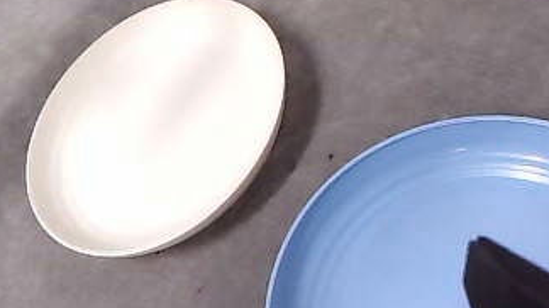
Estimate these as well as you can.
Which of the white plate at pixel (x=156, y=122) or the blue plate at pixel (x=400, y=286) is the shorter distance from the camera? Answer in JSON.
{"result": "blue plate"}

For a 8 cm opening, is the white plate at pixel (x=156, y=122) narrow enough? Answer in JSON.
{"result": false}

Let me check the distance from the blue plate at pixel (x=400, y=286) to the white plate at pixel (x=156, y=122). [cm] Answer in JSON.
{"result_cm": 21.3}

